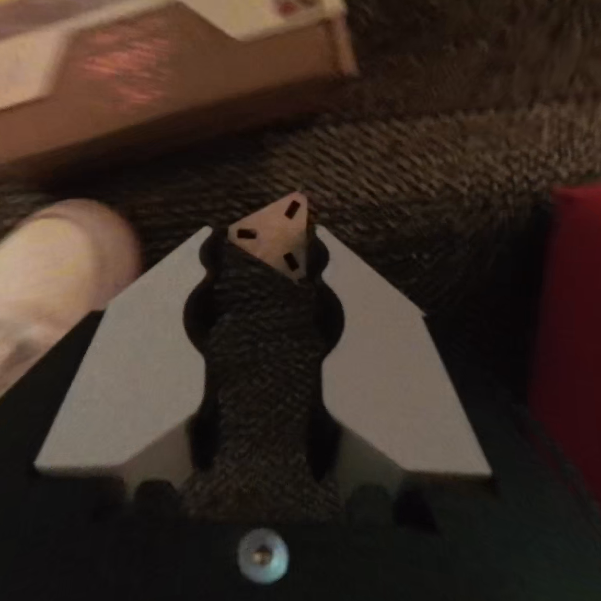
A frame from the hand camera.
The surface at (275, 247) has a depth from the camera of 5 inches.
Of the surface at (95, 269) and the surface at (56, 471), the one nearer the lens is the surface at (56, 471).
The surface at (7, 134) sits 8 inches from the camera.
